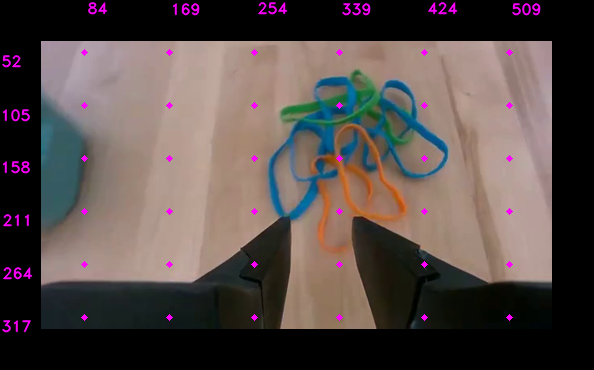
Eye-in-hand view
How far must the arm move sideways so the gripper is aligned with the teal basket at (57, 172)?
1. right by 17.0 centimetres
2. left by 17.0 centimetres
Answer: 2
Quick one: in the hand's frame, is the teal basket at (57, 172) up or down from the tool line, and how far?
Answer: up by 0.7 centimetres
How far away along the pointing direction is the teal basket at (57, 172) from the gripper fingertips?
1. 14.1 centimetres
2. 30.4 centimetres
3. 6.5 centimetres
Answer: 3
